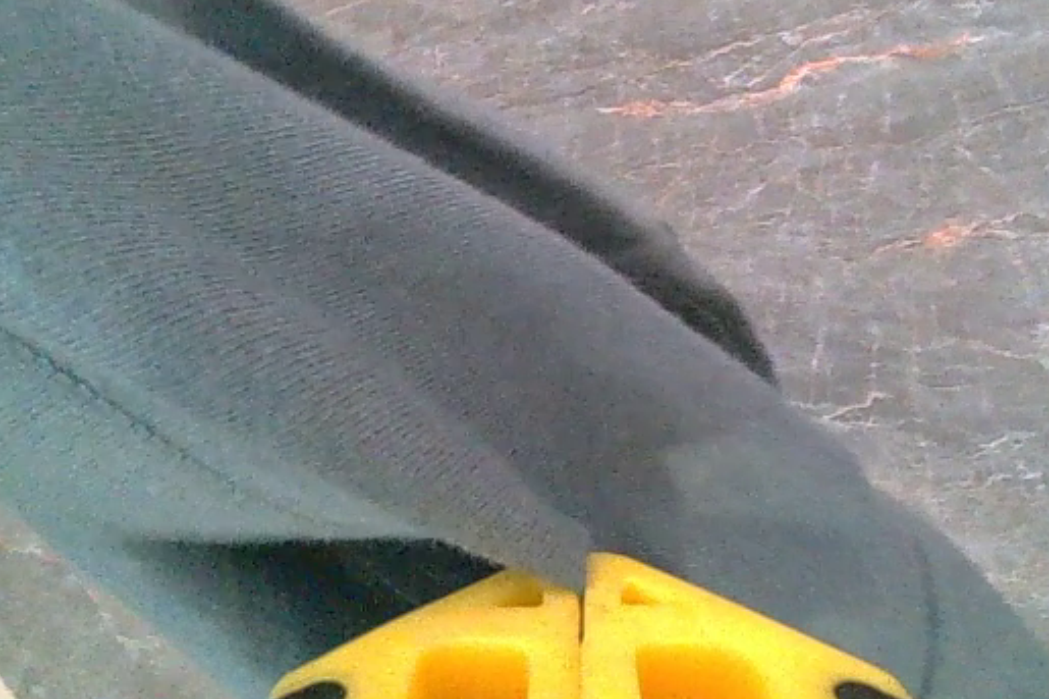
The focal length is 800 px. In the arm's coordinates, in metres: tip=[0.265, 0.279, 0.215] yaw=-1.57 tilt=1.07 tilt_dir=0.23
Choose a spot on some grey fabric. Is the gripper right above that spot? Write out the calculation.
Grey fabric: at (263, 296)
Spot straight below the gripper: (590, 594)
Error right in the image ≈ -0.018 m
Error up in the image ≈ 0.022 m
Image right, in the arm's axes = (cos(yaw), sin(yaw)) = (cos(-1.57), sin(-1.57)) = (0.001, -1.000)
Image up, in the arm's axes = (-sin(yaw), cos(yaw)) = (1.000, 0.001)
Move = error right · image right + error up · image up = -0.018 · (0.001, -1.000) + 0.022 · (1.000, 0.001) = (0.022, 0.018) m
New position = tip + move = (0.265, 0.279) + (0.022, 0.018) = (0.287, 0.297) m
Length of the move = √(0.022² + 0.018²) = 0.028 m
Lined up (within 0.02 m)? 0.028 ≥ 0.02, so no
